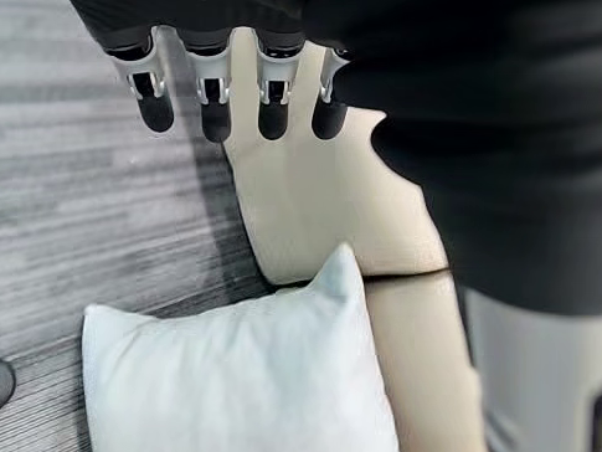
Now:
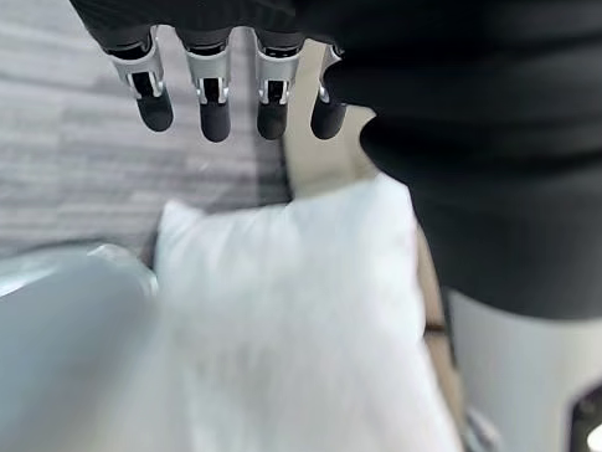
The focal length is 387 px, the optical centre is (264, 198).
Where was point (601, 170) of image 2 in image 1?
on the gripper
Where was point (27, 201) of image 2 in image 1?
out of view
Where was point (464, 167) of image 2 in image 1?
on the gripper
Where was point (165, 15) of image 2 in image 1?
on the gripper
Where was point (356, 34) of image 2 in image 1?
on the gripper
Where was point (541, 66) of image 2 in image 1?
on the gripper
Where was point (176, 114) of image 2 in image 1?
[94, 111]
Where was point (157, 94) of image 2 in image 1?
on the gripper
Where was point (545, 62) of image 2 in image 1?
on the gripper
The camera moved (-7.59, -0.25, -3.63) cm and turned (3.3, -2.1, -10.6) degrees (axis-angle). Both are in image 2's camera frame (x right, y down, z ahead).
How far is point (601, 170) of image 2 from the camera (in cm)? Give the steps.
Match in image 1: it moves with the camera, so can't triangulate
Depth by eye ~ 4.9 cm
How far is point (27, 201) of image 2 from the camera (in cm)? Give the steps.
Match in image 1: out of view, so can't triangulate
Depth by eye ~ 56.0 cm
